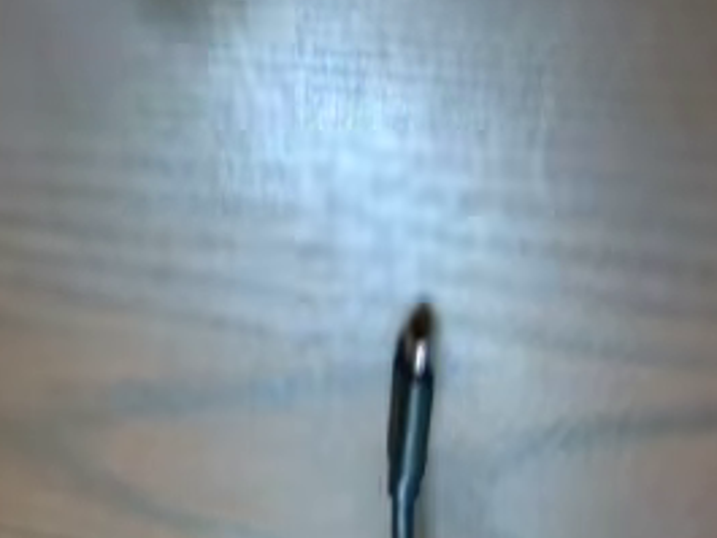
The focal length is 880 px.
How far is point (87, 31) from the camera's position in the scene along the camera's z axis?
0.442ft

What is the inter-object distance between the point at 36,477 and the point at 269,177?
0.354 ft

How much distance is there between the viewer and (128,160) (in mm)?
149

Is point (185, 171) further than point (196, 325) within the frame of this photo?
No

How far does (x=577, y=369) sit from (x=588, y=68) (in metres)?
0.061

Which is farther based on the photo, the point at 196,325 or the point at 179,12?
the point at 196,325

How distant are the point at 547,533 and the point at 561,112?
0.344 feet

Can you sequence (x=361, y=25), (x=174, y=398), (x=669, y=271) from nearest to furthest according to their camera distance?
(x=361, y=25) → (x=669, y=271) → (x=174, y=398)

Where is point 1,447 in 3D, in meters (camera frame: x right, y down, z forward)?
(-0.084, 0.042, 0.200)

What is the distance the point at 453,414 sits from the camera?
18.0 centimetres

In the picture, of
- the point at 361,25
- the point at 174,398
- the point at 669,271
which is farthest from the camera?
the point at 174,398

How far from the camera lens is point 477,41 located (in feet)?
0.430

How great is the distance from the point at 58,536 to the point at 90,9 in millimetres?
145

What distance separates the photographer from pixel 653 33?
0.128m

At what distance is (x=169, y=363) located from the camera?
0.178 m

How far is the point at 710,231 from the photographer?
14.8 centimetres

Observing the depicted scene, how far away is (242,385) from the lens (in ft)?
0.590

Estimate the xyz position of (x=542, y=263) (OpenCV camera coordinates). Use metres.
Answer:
(0.031, -0.001, 0.155)

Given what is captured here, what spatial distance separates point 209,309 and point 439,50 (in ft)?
0.221

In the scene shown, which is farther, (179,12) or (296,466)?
(296,466)

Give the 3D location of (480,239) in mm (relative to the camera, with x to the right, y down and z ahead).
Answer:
(20, -5, 153)

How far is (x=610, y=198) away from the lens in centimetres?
14.6

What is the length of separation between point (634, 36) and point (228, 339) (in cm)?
9.1
